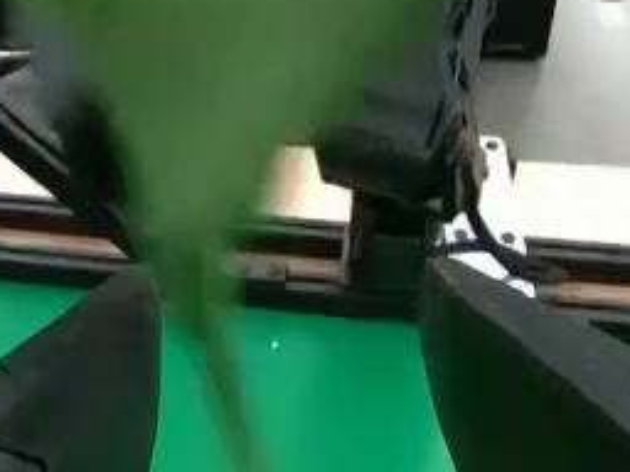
Give me the direct distance from the spot at (466, 92) to the spot at (616, 301).
A) 4.1 inches
B) 7.0 inches
Answer:
B) 7.0 inches
Give me the direct distance from the spot at (321, 222) to the spot at (8, 89).
A) 4.1 inches
B) 9.1 inches
C) 6.1 inches
D) 2.8 inches
Answer:
B) 9.1 inches
Give me the direct distance from the spot at (119, 65) to the spot at (537, 426).
A) 0.5 inches
B) 3.8 inches
C) 1.0 inches
D) 2.0 inches
Answer:
D) 2.0 inches
For this image, is the spot at (616, 301) less than 11 inches away from the camera?
A) No
B) Yes
Answer:
A) No
Which has the larger distance to the camera, the spot at (321, 222) or the spot at (466, 92)?
A) the spot at (466, 92)
B) the spot at (321, 222)
Answer:
B) the spot at (321, 222)
Range to the spot at (119, 65)?
A) 11.9 inches
B) 6.9 inches
C) 2.4 inches
D) 4.0 inches
Answer:
C) 2.4 inches
which is deeper the spot at (326, 433) or the spot at (537, 426)
A) the spot at (326, 433)
B) the spot at (537, 426)
Answer:
A) the spot at (326, 433)
Does the spot at (8, 89) sit beyond the 30 inches mark from the camera?
A) Yes
B) No
Answer:
B) No
